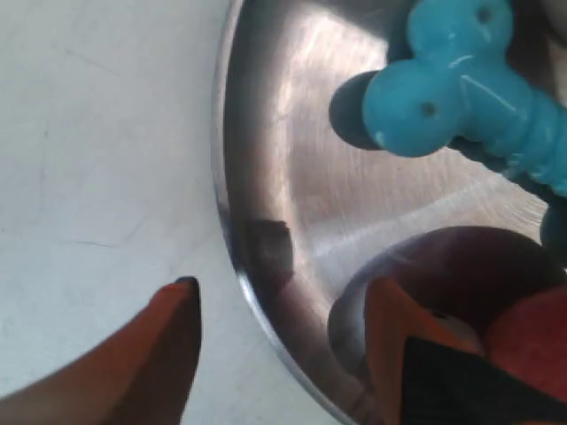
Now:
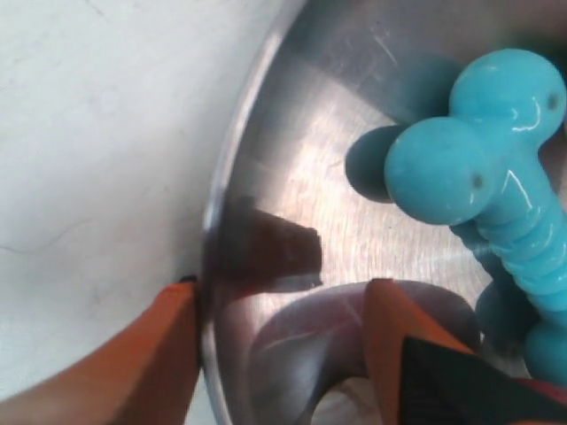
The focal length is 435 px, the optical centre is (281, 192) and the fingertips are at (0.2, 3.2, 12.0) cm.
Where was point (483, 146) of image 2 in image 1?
[429, 74]
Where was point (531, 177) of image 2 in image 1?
[501, 81]
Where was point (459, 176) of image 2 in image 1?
[409, 111]
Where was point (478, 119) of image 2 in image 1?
[426, 51]
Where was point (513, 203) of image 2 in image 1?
[489, 113]
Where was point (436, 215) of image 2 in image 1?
[410, 151]
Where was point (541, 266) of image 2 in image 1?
[556, 169]
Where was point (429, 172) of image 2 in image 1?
[387, 113]
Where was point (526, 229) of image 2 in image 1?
[519, 136]
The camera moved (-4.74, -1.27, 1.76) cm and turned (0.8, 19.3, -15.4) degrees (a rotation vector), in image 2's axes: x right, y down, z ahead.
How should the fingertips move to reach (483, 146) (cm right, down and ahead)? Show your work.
Match in image 1: (429, 74)
Lens distortion: small
Without the rotation = (429, 74) rotated by (-0.8, -19.3, 15.4) degrees = (302, 109)
Disparity in x = 302 - 483 = -181 px
Pixels from centre = 302 - 281 = 21 px
Depth = (focal length * move right - pixels from centre * move ahead) / disparity = (435 * (-4.74) - 21 * 1.76) / (-181) = (-2061.9 - 36.96) / (-181) = -2098.86 / (-181) = 11.6 cm
Right of the camera = (x - centre x) * depth / focal length = (483 - 281) * 11.6 / 435 = 5.4 cm
Down from the camera = (y - centre y) * depth / focal length = (146 - 192) * 11.6 / 435 = -1.2 cm
Offset = (right, down, depth) - fingertips = (5.4, -1.2, 11.6) - (0.2, 3.2, 12.0) = (5.2, -4.4, -0.4) cm
Is that point where the fingertips would close? no
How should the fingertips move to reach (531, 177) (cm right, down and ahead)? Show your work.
Match in image 1: (501, 81)
Lens distortion: small
Without the rotation = (501, 81) rotated by (-0.8, -19.3, 15.4) degrees = (357, 136)
Disparity in x = 357 - 531 = -174 px
Pixels from centre = 357 - 281 = 76 px
Depth = (focal length * move right - pixels from centre * move ahead) / disparity = (435 * (-4.74) - 76 * 1.76) / (-174) = (-2061.9 - 133.76) / (-174) = -2195.66 / (-174) = 12.6 cm
Right of the camera = (x - centre x) * depth / focal length = (531 - 281) * 12.6 / 435 = 7.2 cm
Down from the camera = (y - centre y) * depth / focal length = (177 - 192) * 12.6 / 435 = -0.4 cm
Offset = (right, down, depth) - fingertips = (7.2, -0.4, 12.6) - (0.2, 3.2, 12.0) = (7.0, -3.6, 0.6) cm
Is that point where the fingertips would close? no
